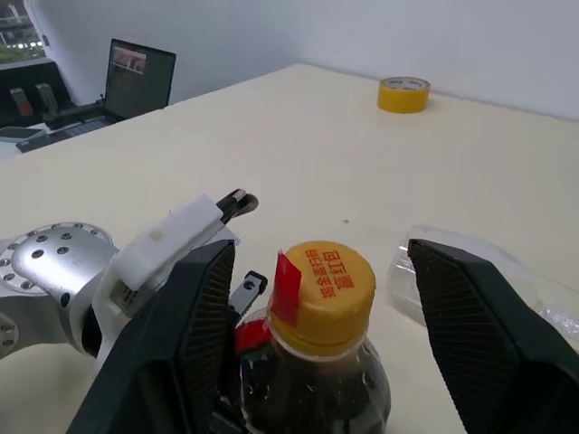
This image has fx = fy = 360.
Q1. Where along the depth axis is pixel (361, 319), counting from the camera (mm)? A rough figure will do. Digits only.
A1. 85

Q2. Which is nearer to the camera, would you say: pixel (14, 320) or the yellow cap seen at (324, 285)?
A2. yellow cap seen at (324, 285)

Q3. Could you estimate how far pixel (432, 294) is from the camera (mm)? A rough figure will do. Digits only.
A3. 91

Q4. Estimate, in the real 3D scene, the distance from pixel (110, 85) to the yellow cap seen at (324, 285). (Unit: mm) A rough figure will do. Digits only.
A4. 1192

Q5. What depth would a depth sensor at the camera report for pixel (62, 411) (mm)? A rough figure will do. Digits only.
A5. 244

